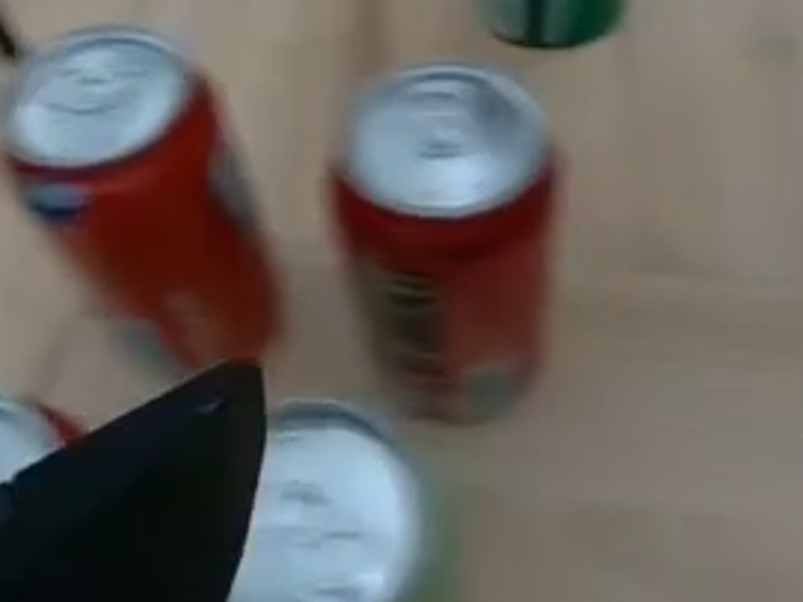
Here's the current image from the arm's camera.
The red can seen at (445, 167): how wide? Roughly is fine.
2 inches.
The red can seen at (445, 167) — depth? Roughly is fine.
10 inches.
